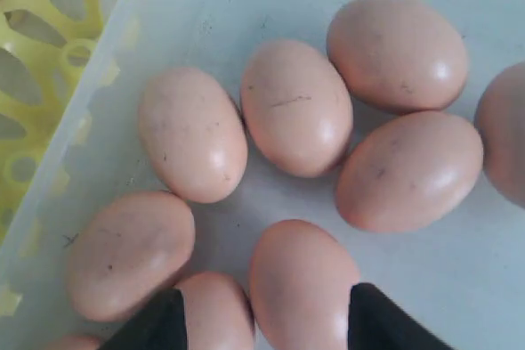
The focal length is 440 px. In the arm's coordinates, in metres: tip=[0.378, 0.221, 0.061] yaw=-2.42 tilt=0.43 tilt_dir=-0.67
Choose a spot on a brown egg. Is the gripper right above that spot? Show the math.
Brown egg: at (295, 100)
Where the gripper would land: (270, 298)
Gap right in the image ~ 0.008 m
Gap up in the image ~ 0.074 m
Image right, in the arm's axes = (cos(yaw), sin(yaw)) = (cos(-2.42), sin(-2.42)) = (-0.751, -0.661)
Image up, in the arm's axes = (-sin(yaw), cos(yaw)) = (0.661, -0.751)
Move = gap right * image right + gap up * image up = 0.008 * (-0.751, -0.661) + 0.074 * (0.661, -0.751) = (0.043, -0.061) m
New position = tip + move = (0.378, 0.221) + (0.043, -0.061) = (0.421, 0.160) m
Length of the move = sqrt(0.043**2 + (-0.061)**2) = 0.075 m
Lined up (within 0.02 m)? 0.075 >= 0.02, so no
